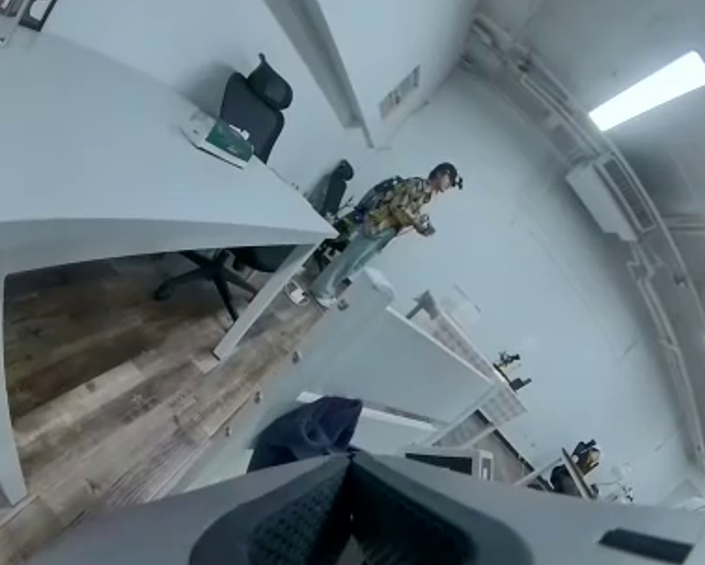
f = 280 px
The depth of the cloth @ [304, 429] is 23 centimeters.
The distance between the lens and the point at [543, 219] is 295 centimeters.
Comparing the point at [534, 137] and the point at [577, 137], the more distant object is the point at [534, 137].
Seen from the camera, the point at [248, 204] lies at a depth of 49 centimeters.
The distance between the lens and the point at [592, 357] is 294 centimeters.
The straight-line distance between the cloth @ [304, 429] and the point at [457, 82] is 396 centimeters.
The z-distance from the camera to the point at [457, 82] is 297 centimeters.
